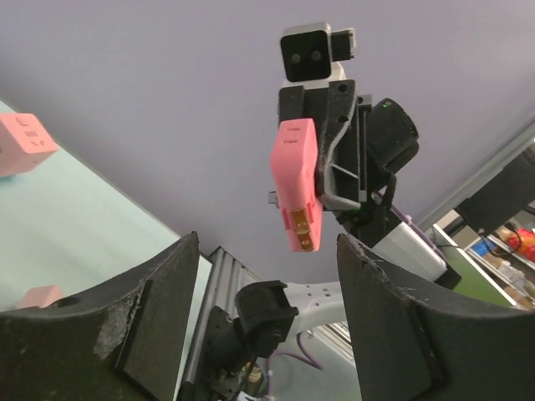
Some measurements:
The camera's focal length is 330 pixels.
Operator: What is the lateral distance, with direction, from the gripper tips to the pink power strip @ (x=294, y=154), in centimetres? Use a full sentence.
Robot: Laterally, the pink power strip @ (x=294, y=154) lies away from the gripper tips by 1.3 cm to the right.
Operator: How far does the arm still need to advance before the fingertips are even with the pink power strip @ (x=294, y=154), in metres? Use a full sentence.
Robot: The gripper's remaining advance to be level with the pink power strip @ (x=294, y=154) is 0.034 m.
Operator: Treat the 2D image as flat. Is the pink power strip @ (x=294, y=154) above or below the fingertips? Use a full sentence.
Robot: The pink power strip @ (x=294, y=154) appears above the fingertips in the 2D image.
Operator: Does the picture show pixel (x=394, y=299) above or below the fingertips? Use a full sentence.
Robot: Pixel (x=394, y=299) appears below the fingertips in the picture.
